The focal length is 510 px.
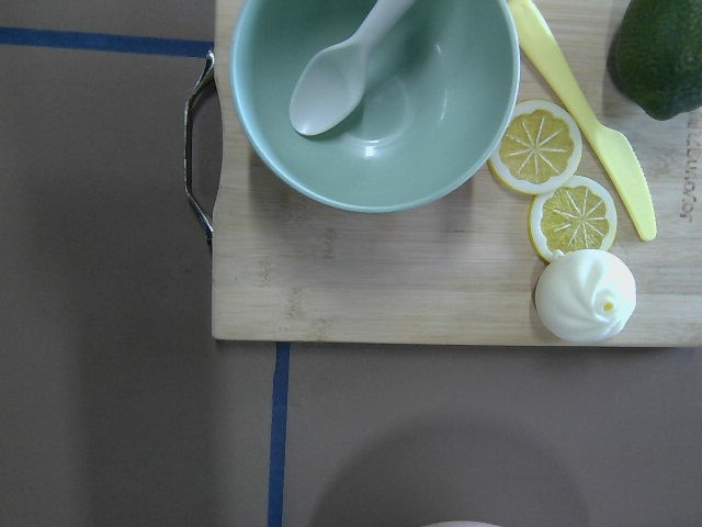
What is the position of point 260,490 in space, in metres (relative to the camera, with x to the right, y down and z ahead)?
(-0.061, 0.151, 0.334)

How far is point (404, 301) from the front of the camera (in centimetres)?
32.5

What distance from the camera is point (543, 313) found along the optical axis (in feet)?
1.039

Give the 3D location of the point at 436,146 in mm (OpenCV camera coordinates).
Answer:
(46, -63, 278)

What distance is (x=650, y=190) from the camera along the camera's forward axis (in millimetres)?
333

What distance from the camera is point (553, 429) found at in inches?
13.56

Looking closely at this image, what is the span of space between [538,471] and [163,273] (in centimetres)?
28.2

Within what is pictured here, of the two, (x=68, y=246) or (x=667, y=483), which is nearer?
(x=68, y=246)

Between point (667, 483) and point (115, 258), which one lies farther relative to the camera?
point (667, 483)

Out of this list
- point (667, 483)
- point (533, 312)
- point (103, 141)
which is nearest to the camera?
point (103, 141)

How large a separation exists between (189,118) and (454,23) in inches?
6.50

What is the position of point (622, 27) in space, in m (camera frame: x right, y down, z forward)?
(0.162, -0.141, 0.304)

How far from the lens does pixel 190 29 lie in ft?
1.012

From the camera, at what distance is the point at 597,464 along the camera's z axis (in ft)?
1.144

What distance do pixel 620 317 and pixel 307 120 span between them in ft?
0.713

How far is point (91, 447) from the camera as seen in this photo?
0.325m

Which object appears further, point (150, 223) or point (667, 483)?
point (667, 483)

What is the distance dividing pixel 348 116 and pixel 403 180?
0.175ft

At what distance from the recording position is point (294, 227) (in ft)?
1.033

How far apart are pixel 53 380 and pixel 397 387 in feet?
0.720

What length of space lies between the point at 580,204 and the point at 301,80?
0.193 m

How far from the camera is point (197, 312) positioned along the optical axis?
12.69 inches

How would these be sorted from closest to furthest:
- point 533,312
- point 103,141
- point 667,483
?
point 103,141, point 533,312, point 667,483
